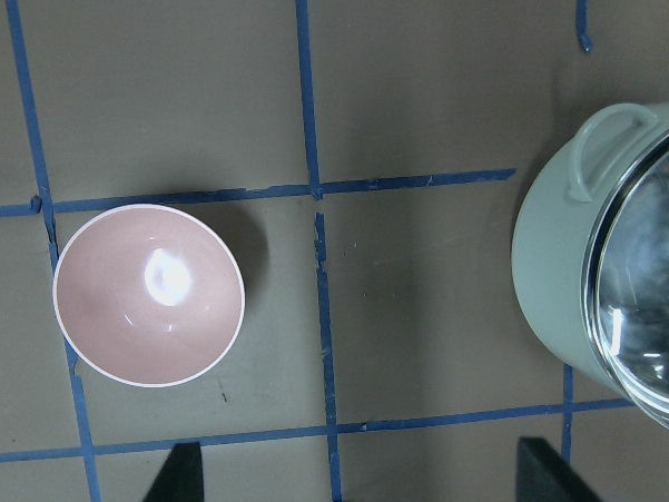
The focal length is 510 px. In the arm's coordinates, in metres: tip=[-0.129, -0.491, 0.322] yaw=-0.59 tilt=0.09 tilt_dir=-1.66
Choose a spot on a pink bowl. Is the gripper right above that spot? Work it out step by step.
Pink bowl: at (148, 284)
Going straight down, the gripper lands at: (313, 266)
Gap right in the picture ≈ -0.149 m
Gap up in the picture ≈ -0.012 m
Picture right, in the arm's axes = (cos(yaw), sin(yaw)) = (cos(-0.59), sin(-0.59)) = (0.831, -0.556)
Picture up, in the arm's axes = (-sin(yaw), cos(yaw)) = (0.556, 0.831)
Move = gap right × picture right + gap up × picture up = -0.149 × (0.831, -0.556) + (-0.012) × (0.556, 0.831) = (-0.130, 0.073) m
Target = tip + move = (-0.129, -0.491) + (-0.130, 0.073) = (-0.259, -0.418) m
Distance to move = √((-0.130)² + 0.073²) = 0.149 m
Lined up (within 0.02 m)? 0.149 ≥ 0.02, so no
